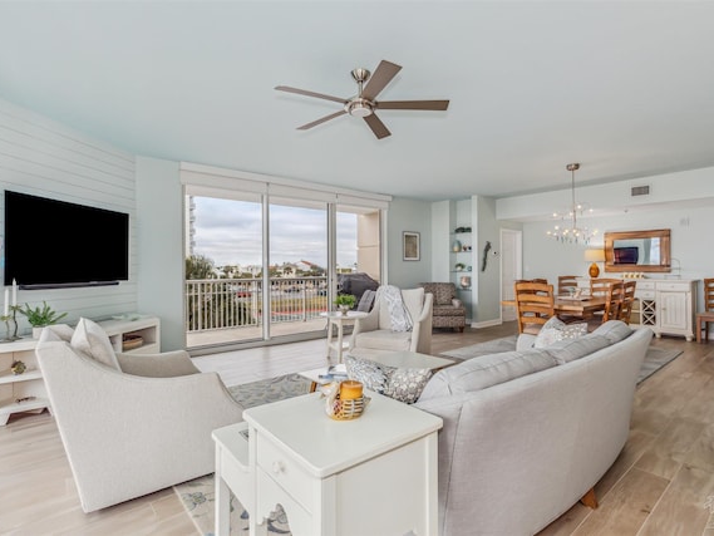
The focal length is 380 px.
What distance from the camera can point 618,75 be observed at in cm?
254

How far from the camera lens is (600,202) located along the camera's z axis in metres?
5.83

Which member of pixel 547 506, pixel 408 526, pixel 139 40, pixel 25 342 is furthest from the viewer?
pixel 25 342

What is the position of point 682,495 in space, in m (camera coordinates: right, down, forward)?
(1.66, 1.16, 1.85)

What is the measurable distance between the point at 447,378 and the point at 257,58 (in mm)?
2255

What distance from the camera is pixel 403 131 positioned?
366 cm

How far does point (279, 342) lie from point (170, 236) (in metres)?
2.09

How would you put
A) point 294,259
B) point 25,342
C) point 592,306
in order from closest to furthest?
point 25,342 < point 592,306 < point 294,259

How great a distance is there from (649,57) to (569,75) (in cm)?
45

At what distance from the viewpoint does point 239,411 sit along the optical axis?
2.12 metres

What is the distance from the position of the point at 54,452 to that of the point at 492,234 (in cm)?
681

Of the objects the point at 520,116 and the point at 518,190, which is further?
the point at 518,190

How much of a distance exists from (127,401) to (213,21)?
202cm

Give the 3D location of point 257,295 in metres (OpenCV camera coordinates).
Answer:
(-1.56, 0.44, 6.03)

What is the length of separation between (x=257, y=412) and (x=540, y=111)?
10.5ft

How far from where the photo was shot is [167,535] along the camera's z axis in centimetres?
172

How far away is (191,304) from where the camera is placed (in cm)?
594

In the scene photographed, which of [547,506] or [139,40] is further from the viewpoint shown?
[139,40]

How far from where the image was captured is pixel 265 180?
5.39 meters

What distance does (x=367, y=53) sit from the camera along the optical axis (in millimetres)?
2331

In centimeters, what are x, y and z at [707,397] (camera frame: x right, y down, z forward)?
(306, 113, 316)

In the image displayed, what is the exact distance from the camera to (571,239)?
7.17 metres

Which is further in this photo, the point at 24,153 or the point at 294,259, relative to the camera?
the point at 294,259
